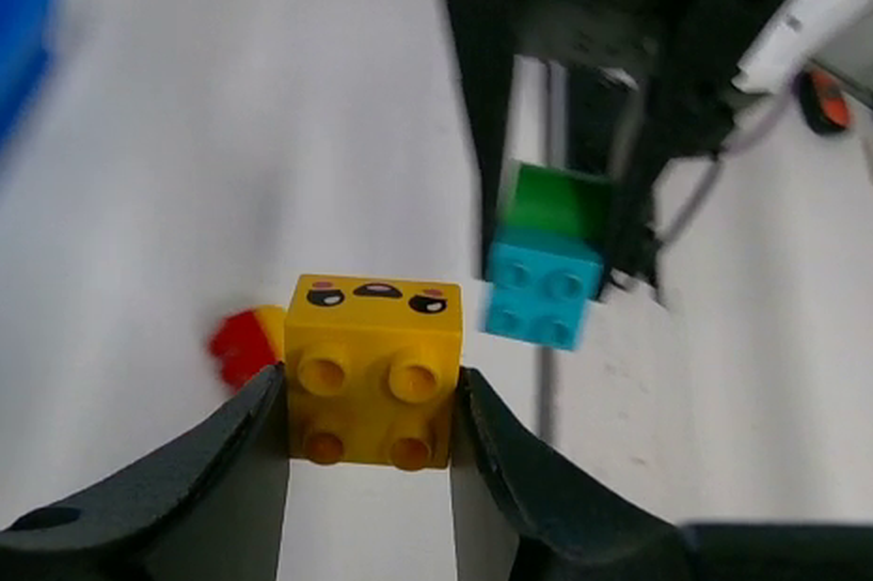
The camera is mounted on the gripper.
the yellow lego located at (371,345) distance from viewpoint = 12.8 cm
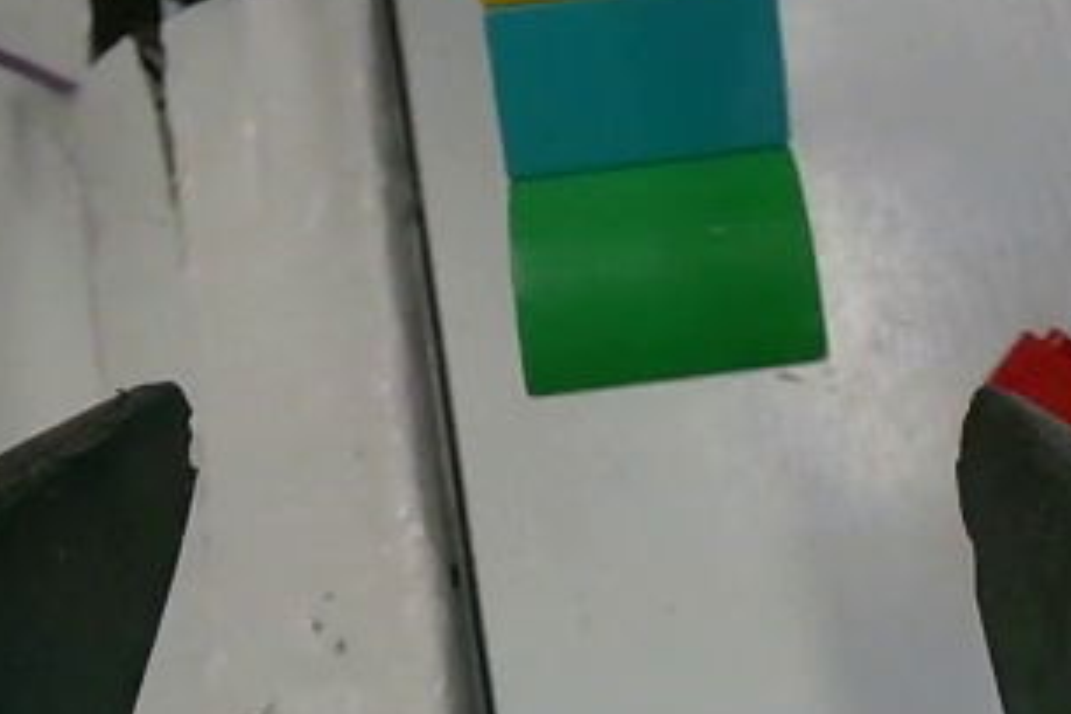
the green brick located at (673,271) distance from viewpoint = 14.2 cm
